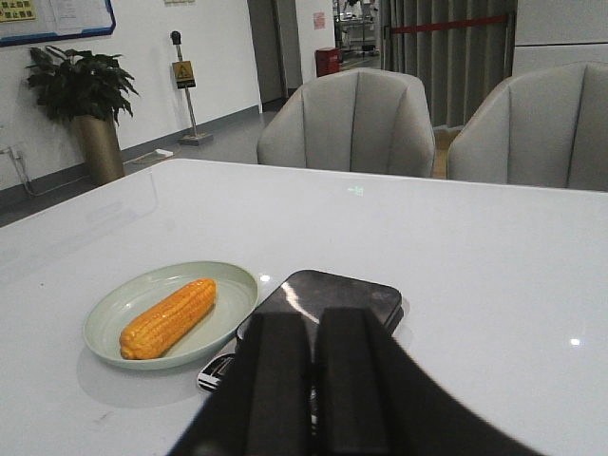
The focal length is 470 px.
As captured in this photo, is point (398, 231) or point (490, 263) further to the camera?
point (398, 231)

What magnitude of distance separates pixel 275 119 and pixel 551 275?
0.890 meters

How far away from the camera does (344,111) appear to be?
50.76 inches

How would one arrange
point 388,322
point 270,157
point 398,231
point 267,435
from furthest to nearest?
1. point 270,157
2. point 398,231
3. point 388,322
4. point 267,435

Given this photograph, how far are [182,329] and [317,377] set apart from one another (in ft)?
1.466

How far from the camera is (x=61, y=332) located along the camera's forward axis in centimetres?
56.2

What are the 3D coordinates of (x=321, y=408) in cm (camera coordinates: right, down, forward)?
(0.4, 3.4, 8.4)

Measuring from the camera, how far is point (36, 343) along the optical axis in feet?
1.799

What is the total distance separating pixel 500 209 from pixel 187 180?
0.656 m

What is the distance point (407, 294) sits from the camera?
0.561m

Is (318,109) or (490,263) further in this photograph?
(318,109)

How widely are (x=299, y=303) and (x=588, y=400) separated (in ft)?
0.891

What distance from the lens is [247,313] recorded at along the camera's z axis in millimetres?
537

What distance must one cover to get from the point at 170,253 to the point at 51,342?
0.720ft

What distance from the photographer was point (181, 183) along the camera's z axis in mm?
1041

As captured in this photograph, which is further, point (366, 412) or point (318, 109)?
point (318, 109)

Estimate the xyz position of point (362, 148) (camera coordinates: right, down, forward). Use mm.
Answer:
(166, -186, 1274)

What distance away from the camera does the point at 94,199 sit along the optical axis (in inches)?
39.27

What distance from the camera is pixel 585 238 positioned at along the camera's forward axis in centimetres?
64.0

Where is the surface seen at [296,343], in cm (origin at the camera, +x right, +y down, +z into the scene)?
(-0.1, 2.6, 9.7)

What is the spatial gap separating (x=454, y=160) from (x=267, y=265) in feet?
1.993

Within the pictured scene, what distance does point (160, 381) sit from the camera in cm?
46.8

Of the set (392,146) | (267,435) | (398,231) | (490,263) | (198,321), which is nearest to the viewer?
(267,435)
